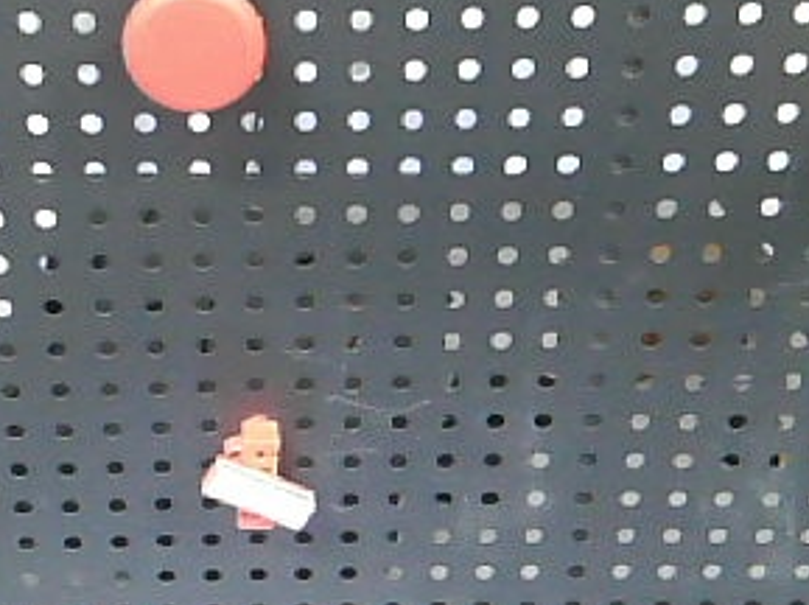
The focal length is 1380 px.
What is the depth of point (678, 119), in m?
0.408
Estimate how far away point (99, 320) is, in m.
0.436
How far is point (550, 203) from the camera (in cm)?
41.9
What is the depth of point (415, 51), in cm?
39.7
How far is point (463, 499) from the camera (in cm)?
47.0
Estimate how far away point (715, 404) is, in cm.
45.4
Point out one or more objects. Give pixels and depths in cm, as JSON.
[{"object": "red white small knob", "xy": [247, 477], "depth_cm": 44.8}, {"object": "black perforated pegboard panel", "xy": [34, 169], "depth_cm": 41.0}]
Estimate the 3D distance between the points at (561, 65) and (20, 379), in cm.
19.6
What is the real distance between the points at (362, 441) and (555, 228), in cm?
9.8
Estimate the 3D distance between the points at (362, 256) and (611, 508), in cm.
13.3
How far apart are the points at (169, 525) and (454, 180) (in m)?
0.159
